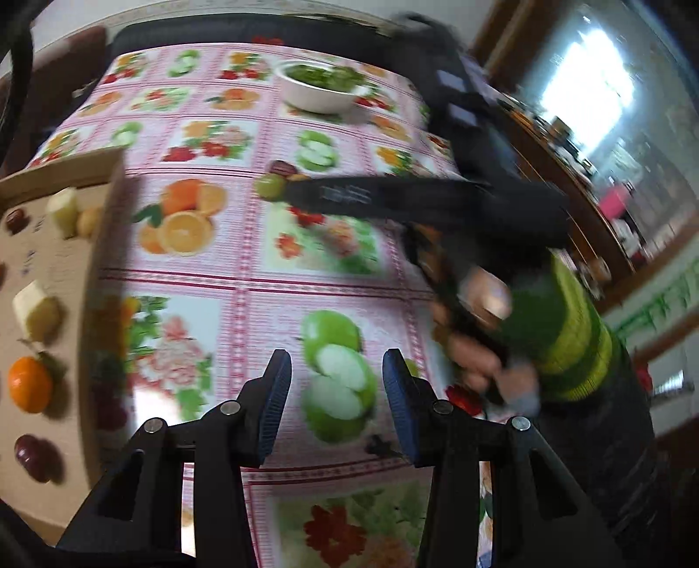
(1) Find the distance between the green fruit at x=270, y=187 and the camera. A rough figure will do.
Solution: The green fruit at x=270, y=187 sits about 21 centimeters away.
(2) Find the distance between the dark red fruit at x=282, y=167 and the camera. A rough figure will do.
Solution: The dark red fruit at x=282, y=167 sits about 23 centimeters away.
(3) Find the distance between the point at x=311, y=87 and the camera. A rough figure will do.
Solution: The point at x=311, y=87 sits about 27 centimeters away.
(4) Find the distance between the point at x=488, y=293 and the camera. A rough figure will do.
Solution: The point at x=488, y=293 sits about 12 centimeters away.
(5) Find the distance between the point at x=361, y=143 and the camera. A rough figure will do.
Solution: The point at x=361, y=143 sits about 32 centimeters away.
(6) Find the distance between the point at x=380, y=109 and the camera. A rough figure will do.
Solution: The point at x=380, y=109 sits about 42 centimeters away.
